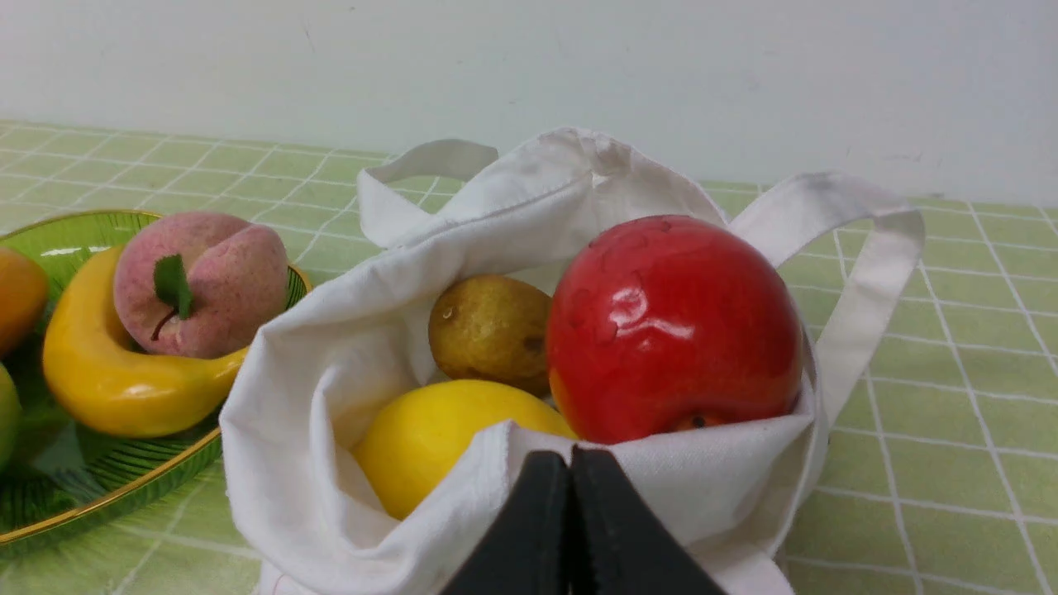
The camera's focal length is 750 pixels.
> In a depth map from this camera where larger values mean farther, would the apple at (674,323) have a smaller value than the peach?
[a] yes
[b] no
[a] yes
> A bar sliding in from the right side of the image would reach which one last, the peach or the apple?
[a] the apple
[b] the peach
[b] the peach
> Is it true that the peach is anywhere but the left half of the image?
[a] yes
[b] no
[b] no
> If the camera were focused on the apple, would switching to the peach mean focusing farther away?
[a] yes
[b] no
[a] yes
